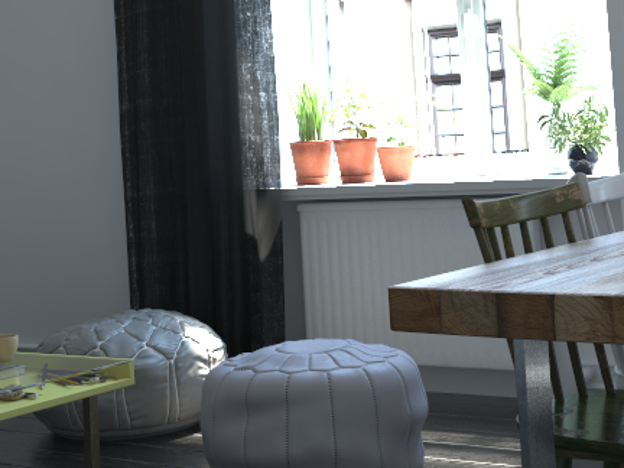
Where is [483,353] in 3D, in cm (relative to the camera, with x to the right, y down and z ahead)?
(60, 41, 456)

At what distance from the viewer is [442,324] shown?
1.81m

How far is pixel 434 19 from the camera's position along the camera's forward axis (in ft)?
16.7

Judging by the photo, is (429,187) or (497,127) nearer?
(429,187)

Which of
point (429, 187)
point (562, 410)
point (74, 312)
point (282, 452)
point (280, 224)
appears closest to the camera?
point (562, 410)

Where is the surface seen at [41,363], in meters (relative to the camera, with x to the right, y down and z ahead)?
(-1.96, 0.91, 9.58)

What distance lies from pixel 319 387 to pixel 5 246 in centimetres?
302

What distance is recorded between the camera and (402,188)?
182 inches

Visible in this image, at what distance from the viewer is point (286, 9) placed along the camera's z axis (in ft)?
17.4

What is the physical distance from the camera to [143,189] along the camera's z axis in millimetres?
5164

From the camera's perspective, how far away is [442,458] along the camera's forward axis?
12.6 feet

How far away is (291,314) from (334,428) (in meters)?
1.89

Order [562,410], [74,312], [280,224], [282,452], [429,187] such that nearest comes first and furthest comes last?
[562,410], [282,452], [429,187], [280,224], [74,312]

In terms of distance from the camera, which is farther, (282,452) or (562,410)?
(282,452)

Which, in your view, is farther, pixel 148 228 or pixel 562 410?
pixel 148 228

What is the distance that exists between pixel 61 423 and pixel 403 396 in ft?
4.79

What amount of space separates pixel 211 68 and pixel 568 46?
1381mm

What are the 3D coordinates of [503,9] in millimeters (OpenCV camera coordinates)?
(749, -872, 4890)

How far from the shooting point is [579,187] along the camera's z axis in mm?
2507

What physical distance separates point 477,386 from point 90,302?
1838mm

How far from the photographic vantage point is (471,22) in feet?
16.3

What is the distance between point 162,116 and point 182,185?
29 cm

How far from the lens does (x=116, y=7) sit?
207 inches
